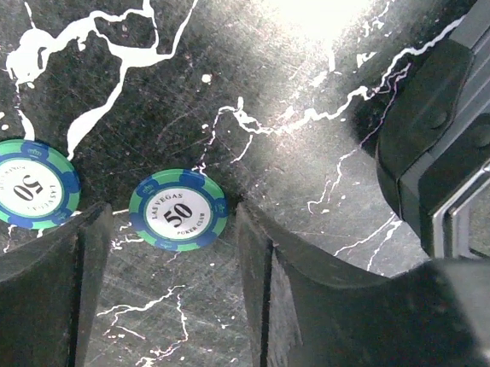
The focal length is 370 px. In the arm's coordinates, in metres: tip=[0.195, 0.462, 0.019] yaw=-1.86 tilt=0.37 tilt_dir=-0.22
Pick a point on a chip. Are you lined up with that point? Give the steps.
Chip: pixel (26, 178)
Spot straight below the gripper: (171, 209)
Error right in the image: about -0.055 m
Error up in the image: about 0.015 m
Image right, in the arm's axes = (cos(yaw), sin(yaw)) = (cos(-1.86), sin(-1.86)) = (-0.285, -0.958)
Image up, in the arm's axes = (-sin(yaw), cos(yaw)) = (0.958, -0.285)
Move = error right * image right + error up * image up = -0.055 * (-0.285, -0.958) + 0.015 * (0.958, -0.285) = (0.030, 0.048) m
New position = tip + move = (0.195, 0.462) + (0.030, 0.048) = (0.225, 0.510) m
Length of the move = sqrt(0.030^2 + 0.048^2) = 0.057 m
Lined up (within 0.02 m)? 0.057 >= 0.02, so no
